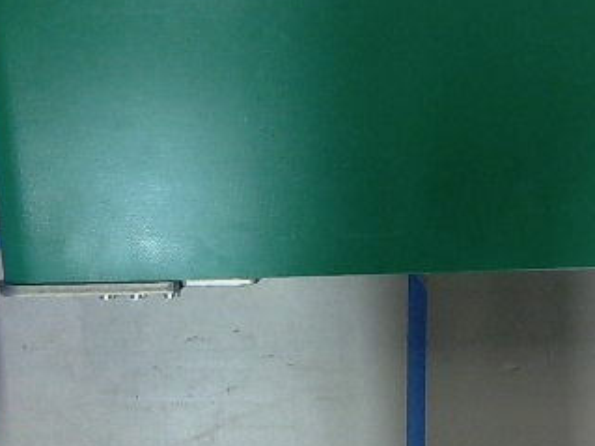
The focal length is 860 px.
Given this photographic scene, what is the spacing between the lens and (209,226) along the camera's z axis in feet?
1.266

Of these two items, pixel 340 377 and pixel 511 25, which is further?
pixel 340 377

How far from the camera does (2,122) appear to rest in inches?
15.27

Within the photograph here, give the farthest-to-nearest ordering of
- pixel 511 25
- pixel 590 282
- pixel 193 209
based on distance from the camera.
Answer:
pixel 590 282
pixel 193 209
pixel 511 25

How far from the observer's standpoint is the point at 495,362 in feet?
1.493

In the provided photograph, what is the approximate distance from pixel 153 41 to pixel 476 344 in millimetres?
223

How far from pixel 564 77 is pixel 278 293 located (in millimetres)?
186

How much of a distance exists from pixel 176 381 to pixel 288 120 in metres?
0.171

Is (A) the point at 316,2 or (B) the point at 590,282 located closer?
(A) the point at 316,2

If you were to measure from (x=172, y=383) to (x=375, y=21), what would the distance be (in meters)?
0.224

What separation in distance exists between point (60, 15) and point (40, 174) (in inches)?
2.65

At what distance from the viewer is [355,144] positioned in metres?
0.376

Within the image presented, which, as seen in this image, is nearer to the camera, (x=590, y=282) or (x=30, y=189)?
(x=30, y=189)

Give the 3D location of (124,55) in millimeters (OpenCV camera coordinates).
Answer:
(-72, -70, 379)

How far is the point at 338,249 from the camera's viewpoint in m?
0.382

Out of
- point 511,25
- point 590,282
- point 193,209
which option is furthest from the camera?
point 590,282

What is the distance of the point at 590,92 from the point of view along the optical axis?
0.364m

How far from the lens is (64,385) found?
1.562 feet

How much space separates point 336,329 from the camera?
45.9cm

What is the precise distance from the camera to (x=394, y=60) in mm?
369

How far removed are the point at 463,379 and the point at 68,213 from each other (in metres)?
0.218

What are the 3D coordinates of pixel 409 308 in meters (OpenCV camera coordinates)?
(0.059, 0.046, 0.455)

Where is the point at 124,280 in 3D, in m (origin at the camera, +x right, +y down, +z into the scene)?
(-0.076, 0.026, 0.393)
